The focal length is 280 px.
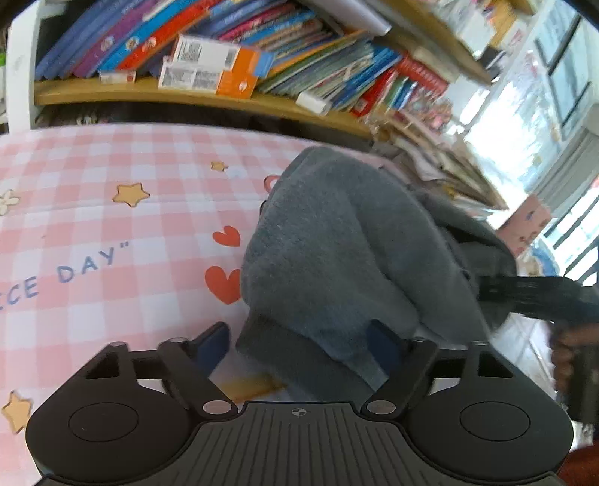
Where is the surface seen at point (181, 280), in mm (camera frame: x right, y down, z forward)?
(-84, 16, 184)

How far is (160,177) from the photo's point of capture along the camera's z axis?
243mm

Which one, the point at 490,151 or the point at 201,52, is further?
the point at 490,151

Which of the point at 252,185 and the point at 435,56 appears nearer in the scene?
the point at 252,185

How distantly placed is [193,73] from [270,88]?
15.8 centimetres

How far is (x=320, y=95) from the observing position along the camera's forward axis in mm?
478

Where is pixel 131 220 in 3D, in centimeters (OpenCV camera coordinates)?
(-13.8, -3.1, 19.6)

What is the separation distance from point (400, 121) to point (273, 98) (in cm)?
30.4

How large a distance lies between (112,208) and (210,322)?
0.433 ft

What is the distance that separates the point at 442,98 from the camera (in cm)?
59.4

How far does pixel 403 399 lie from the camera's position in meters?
0.061

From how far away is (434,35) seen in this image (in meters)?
0.398

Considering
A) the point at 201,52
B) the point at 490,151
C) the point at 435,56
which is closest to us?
the point at 201,52

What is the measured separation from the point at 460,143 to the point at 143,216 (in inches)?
24.13

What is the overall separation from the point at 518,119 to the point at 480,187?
1412mm

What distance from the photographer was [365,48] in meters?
0.421

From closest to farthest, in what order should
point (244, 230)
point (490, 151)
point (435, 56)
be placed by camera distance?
1. point (244, 230)
2. point (435, 56)
3. point (490, 151)

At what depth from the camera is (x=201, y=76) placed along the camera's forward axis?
30.9 centimetres

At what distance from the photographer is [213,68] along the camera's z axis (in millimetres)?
308

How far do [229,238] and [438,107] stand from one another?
2.135 ft

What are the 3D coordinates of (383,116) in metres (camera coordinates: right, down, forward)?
(0.170, -0.292, 0.506)

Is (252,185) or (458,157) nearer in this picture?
(252,185)

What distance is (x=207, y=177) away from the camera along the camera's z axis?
0.890ft
